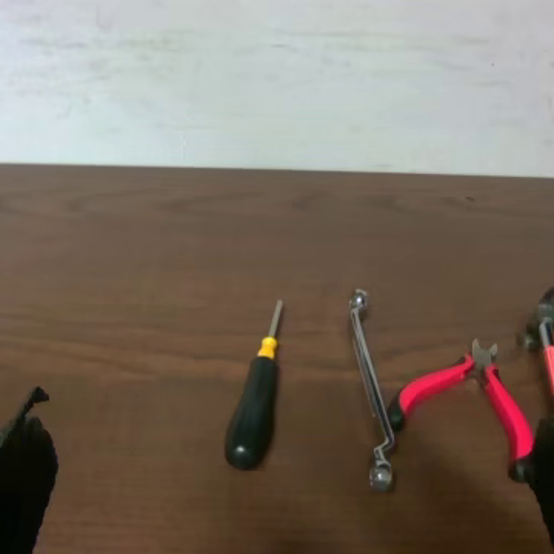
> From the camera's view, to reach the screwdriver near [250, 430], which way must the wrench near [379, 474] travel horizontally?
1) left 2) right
1
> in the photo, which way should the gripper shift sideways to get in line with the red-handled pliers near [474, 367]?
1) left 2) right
2
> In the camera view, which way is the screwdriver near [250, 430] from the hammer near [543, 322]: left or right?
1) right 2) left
2
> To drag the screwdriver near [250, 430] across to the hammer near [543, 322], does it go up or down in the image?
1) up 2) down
1
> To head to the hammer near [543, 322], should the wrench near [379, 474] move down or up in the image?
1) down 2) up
2
